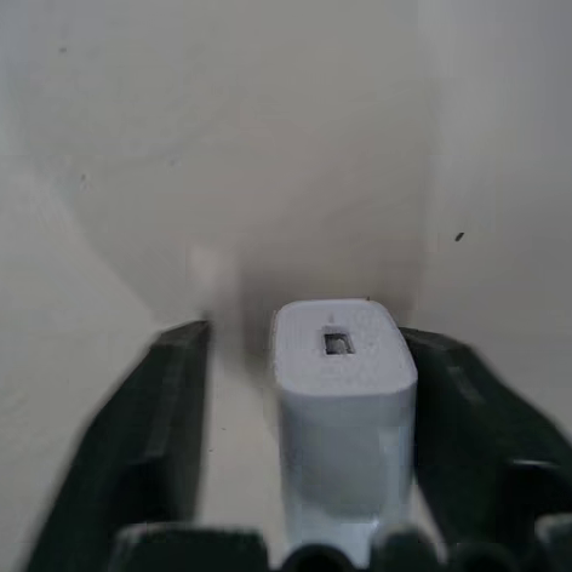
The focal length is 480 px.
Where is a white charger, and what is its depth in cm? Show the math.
Position in the image: (342, 401)
Edge pixels: (279, 436), (413, 429)
Apparent size = √((413 - 279)² + (436 - 429)²) = 134 px
Physical size ≈ 2.3 cm
Distance = focal length · physical size / apparent size = 480 · 2.3 / 134 = 8.2 cm
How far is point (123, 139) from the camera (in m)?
0.095
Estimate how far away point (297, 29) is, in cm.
8.7
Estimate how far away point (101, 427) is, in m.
0.065
